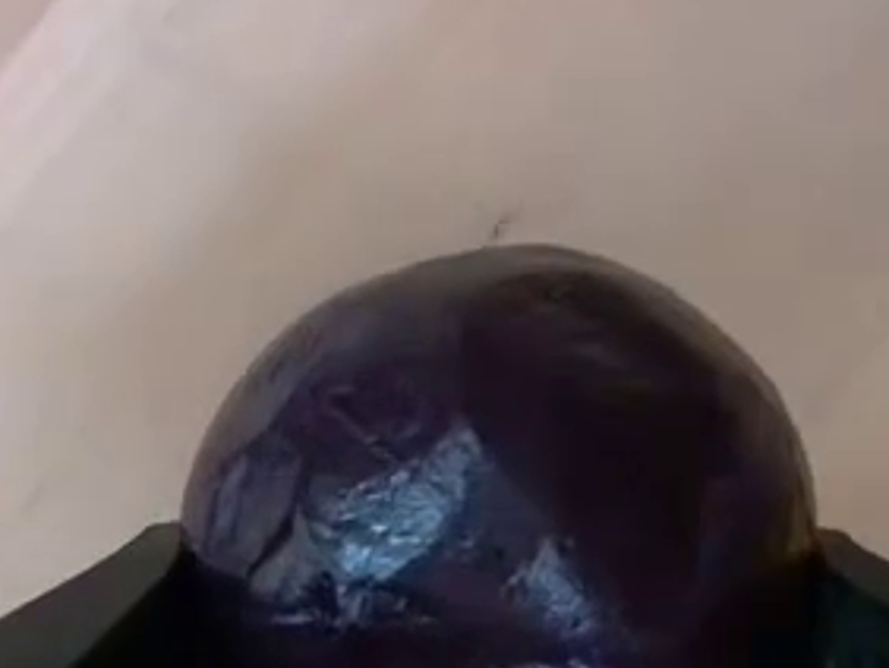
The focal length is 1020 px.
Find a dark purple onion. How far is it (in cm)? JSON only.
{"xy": [499, 512], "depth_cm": 8.8}
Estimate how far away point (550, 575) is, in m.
0.087
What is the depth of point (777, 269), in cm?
17.3
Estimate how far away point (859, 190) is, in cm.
17.2
